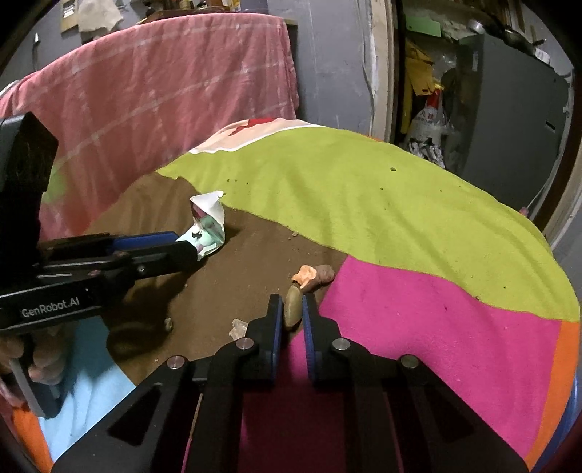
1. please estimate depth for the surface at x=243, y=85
Depth: 35.7cm.
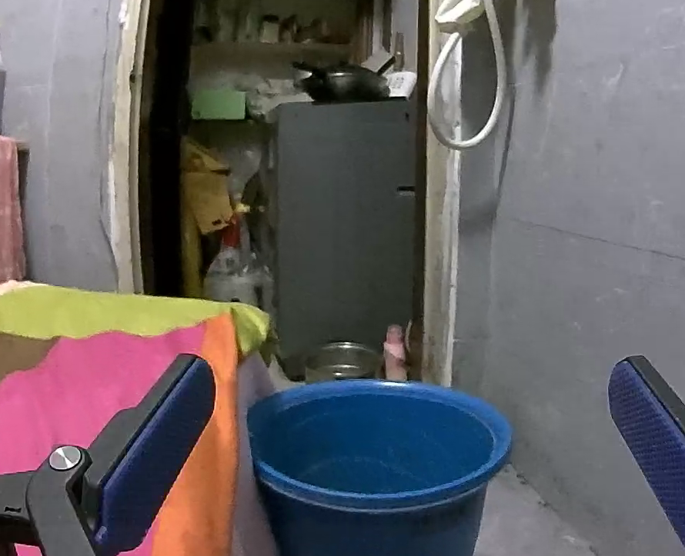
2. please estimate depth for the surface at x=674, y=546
Depth: 49.6cm.
